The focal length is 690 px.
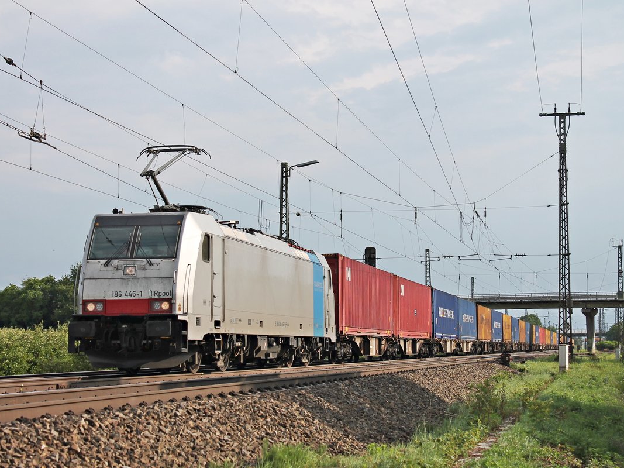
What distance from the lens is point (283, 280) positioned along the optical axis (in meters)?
19.8

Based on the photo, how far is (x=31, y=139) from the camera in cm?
1534

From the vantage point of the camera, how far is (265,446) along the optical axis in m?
9.19

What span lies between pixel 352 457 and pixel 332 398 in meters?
3.66

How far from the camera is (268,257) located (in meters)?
19.1

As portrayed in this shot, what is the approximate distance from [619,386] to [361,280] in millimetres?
10067

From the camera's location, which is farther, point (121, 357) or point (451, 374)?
point (451, 374)

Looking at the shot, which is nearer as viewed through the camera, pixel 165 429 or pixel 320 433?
pixel 165 429

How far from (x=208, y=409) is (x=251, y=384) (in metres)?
2.63

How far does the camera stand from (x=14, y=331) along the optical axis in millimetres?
21660

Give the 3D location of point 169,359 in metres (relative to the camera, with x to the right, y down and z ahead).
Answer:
(-2.96, 2.61, 14.40)

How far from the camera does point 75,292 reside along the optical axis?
591 inches

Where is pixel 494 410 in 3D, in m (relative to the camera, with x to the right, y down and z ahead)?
(4.17, 4.05, 15.86)

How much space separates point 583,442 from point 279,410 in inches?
224

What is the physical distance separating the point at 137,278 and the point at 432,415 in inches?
290

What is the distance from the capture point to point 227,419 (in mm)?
9940

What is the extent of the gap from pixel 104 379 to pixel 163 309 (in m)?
2.00

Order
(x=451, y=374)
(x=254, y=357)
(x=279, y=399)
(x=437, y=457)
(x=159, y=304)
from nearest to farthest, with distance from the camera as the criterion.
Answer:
1. (x=437, y=457)
2. (x=279, y=399)
3. (x=159, y=304)
4. (x=254, y=357)
5. (x=451, y=374)

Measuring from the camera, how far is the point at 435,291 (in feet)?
127

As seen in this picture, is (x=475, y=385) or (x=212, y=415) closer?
(x=212, y=415)

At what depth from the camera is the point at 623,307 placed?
79.6 meters

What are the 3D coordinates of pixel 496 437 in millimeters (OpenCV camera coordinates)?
(3514, 3890, 13235)

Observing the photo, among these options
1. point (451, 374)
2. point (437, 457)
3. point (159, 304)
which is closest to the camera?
point (437, 457)
